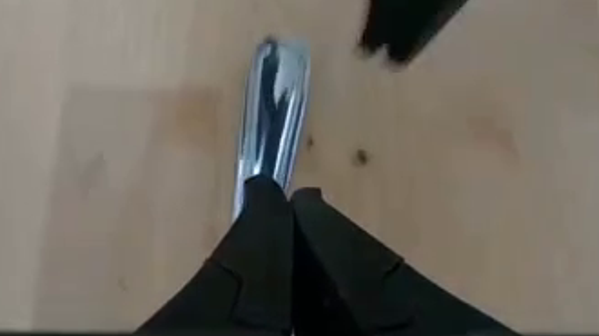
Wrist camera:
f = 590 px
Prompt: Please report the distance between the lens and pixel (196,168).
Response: 16.6 cm

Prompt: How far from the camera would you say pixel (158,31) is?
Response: 18.4 cm

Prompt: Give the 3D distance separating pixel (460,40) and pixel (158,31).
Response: 10.0 cm

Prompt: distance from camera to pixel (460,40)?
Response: 20.1 cm

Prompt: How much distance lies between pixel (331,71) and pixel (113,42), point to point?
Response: 7.0 cm

